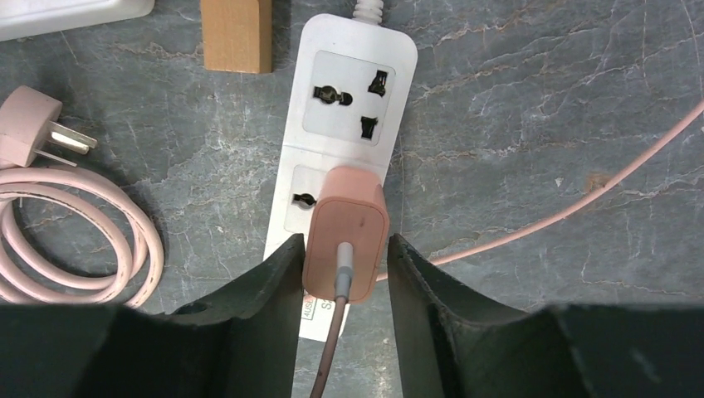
If the picture were rotated 90 degrees to the right, would the plug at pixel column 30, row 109 sit below or above the white power strip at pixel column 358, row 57?
Above
Turn the picture upside down. Is the white power strip now to the left or right of the plug?
Left
